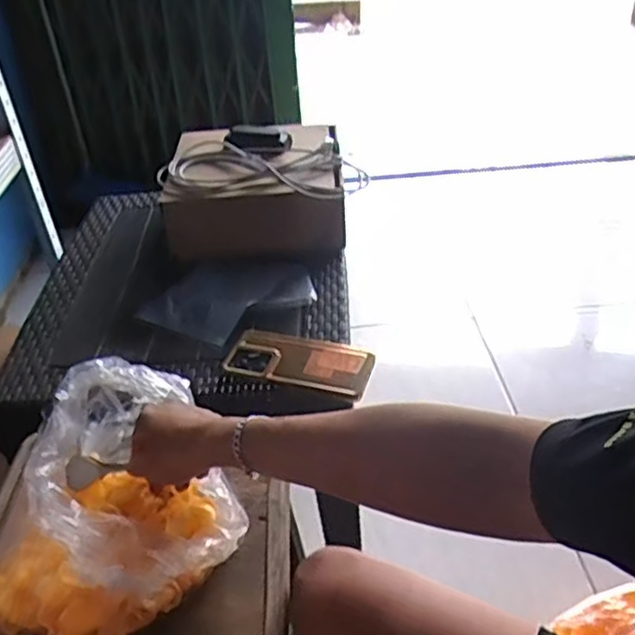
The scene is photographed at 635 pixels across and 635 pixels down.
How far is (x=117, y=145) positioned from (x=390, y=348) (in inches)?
39.11

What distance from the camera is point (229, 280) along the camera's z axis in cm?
91.6

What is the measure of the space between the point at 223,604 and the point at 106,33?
158.6 cm

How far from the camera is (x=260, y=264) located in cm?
92.8

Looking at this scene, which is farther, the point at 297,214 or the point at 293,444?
the point at 297,214

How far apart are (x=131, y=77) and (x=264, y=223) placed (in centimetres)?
112.4

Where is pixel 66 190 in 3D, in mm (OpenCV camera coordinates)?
(-732, -372, 1948)

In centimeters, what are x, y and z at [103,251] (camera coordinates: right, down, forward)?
(-33.5, -10.3, 104.5)

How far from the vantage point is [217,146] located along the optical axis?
1.035m

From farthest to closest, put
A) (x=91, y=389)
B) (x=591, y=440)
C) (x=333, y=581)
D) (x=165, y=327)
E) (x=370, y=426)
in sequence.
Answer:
(x=165, y=327) > (x=91, y=389) > (x=333, y=581) > (x=370, y=426) > (x=591, y=440)

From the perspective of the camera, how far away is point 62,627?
52.0 centimetres

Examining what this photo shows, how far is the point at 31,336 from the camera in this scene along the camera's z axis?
874 millimetres

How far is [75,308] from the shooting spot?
3.004ft

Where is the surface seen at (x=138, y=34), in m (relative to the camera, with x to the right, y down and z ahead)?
(-0.463, -0.734, 1.727)

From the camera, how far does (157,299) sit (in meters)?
0.897

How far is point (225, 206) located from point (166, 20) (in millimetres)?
1037

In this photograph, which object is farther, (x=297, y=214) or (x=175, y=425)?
(x=297, y=214)

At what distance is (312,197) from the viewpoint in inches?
36.07

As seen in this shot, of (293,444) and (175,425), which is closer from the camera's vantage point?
(293,444)

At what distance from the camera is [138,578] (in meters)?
0.509

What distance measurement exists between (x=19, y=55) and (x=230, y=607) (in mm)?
1678

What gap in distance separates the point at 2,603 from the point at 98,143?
1597mm

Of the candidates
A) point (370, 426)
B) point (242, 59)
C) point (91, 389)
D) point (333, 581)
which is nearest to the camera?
point (370, 426)
